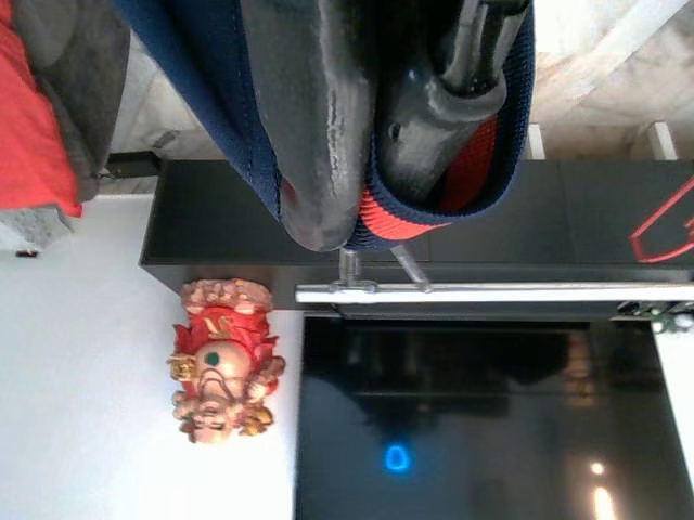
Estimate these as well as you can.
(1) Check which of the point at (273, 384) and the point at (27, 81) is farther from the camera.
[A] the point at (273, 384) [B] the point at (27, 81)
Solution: A
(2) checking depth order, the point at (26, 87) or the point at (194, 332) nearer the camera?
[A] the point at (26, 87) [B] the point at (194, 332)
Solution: A
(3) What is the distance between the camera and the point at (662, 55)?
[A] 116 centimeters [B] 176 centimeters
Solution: A
